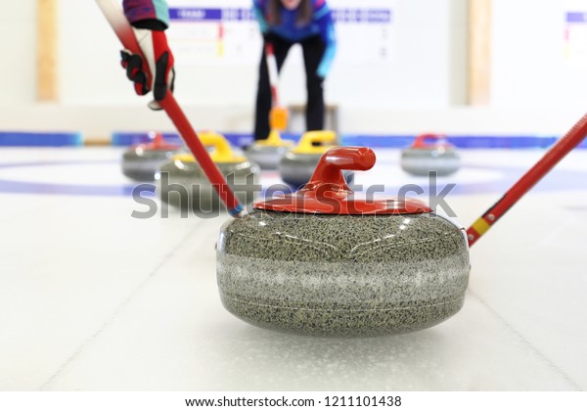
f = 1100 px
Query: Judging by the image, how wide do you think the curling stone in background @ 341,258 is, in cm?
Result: 28 cm.
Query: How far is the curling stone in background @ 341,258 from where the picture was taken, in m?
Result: 1.22 m.
